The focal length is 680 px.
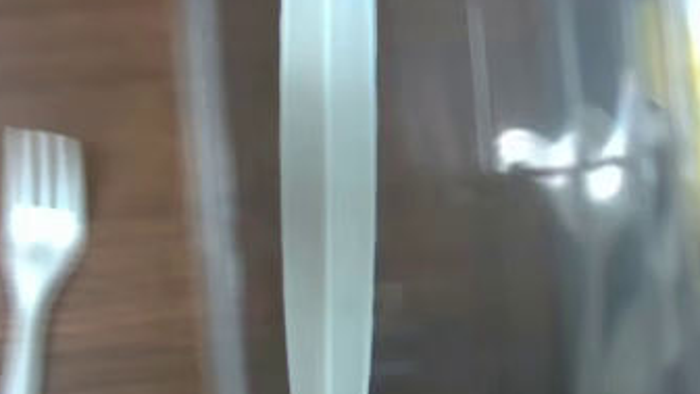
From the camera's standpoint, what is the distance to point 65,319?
263 millimetres

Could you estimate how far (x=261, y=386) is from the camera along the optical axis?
0.277 m

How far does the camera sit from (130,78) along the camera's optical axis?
0.887ft

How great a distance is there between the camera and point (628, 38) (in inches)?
12.27

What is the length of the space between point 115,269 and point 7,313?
44 millimetres

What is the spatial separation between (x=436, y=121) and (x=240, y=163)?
0.086 meters

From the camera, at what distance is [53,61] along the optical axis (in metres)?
0.265

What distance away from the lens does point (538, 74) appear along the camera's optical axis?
1.000 ft

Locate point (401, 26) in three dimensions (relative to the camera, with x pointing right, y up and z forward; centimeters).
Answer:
(2.2, 7.3, 29.3)

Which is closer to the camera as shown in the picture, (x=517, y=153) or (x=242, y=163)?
(x=242, y=163)

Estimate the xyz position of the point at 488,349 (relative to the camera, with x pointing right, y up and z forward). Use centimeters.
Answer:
(6.1, -6.7, 29.7)

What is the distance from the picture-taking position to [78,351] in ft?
0.864

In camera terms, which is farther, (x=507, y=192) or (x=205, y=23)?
(x=507, y=192)

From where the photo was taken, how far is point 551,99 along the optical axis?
30.5cm

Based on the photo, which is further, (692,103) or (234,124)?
(692,103)

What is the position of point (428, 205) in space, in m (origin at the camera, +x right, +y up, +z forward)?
(0.033, -0.004, 0.293)

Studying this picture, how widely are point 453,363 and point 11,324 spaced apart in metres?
0.182

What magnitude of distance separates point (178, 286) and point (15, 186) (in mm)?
74

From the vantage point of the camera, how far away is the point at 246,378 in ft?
0.907

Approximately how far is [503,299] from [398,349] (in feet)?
0.170

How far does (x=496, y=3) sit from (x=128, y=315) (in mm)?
206
